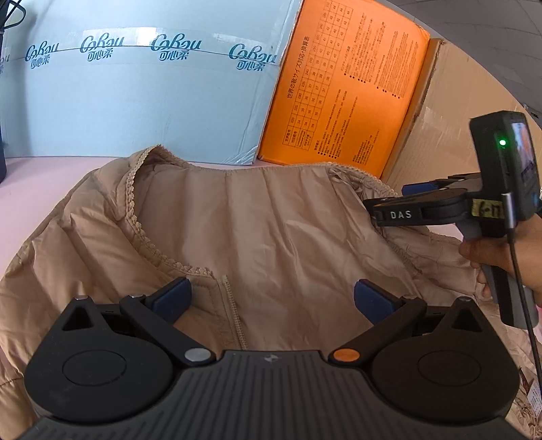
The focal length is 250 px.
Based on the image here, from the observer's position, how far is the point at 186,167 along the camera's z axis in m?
0.229

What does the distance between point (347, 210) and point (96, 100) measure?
0.972 ft

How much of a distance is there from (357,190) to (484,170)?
5.02 inches

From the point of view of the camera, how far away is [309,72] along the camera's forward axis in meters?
0.296

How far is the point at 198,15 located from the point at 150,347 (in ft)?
0.954

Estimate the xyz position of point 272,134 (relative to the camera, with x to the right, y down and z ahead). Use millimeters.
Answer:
(1, -120, 344)

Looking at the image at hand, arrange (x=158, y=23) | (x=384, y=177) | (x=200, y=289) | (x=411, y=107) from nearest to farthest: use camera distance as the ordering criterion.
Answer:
1. (x=200, y=289)
2. (x=158, y=23)
3. (x=411, y=107)
4. (x=384, y=177)

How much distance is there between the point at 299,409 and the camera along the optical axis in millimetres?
41

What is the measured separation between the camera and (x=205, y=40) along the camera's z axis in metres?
0.216

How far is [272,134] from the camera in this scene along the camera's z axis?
0.343 meters

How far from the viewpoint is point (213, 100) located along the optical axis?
26.4 centimetres

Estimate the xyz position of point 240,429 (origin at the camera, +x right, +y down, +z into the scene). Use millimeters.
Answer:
(-6, 40, 35)

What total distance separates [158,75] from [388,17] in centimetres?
31.7

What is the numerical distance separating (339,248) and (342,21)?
0.985 ft

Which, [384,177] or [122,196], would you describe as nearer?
[122,196]

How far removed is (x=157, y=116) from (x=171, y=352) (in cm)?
27.0

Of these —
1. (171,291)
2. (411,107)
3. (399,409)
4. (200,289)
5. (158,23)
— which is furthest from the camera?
(411,107)

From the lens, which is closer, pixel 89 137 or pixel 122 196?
pixel 122 196

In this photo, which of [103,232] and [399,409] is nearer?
[399,409]

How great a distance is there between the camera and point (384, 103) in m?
0.319

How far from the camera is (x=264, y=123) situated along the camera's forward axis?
11.91 inches

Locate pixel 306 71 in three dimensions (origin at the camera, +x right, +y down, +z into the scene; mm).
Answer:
(46, -198, 296)

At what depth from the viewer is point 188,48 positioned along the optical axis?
0.710 feet
